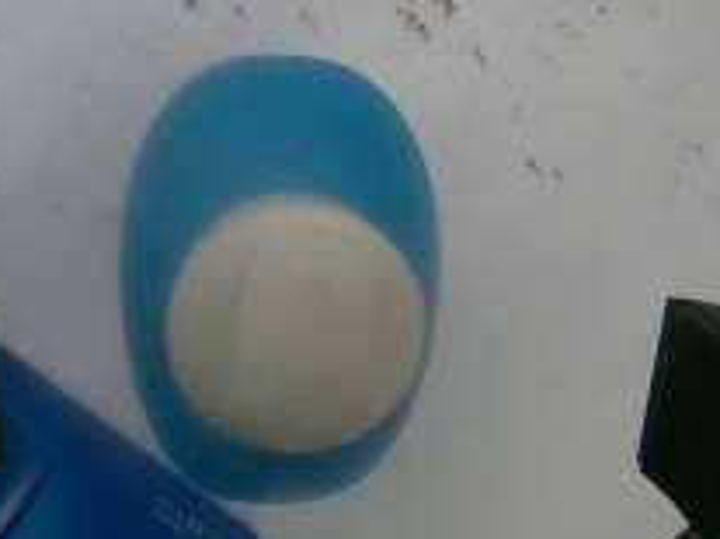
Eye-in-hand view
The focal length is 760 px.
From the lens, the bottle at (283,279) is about 8.6 cm away.
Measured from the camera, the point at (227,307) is 8.8 cm away.
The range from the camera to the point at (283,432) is 9.5 cm.
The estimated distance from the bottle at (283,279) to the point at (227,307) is 0.8 cm.
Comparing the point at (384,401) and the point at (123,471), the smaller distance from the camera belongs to the point at (384,401).
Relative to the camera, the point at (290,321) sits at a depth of 8.7 cm.
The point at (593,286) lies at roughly 30.9 cm from the camera.
